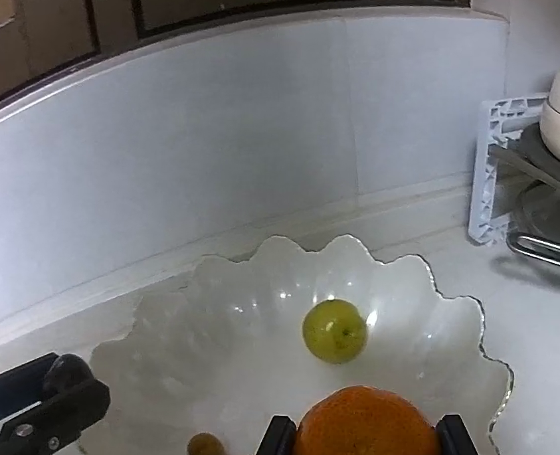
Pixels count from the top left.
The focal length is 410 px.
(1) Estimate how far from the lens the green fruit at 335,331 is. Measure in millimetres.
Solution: Approximately 286 millimetres.
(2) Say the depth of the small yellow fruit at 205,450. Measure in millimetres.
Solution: Approximately 237 millimetres.
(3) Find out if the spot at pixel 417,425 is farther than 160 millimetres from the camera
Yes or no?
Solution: No.
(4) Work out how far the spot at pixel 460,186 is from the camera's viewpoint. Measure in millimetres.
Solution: Approximately 441 millimetres.
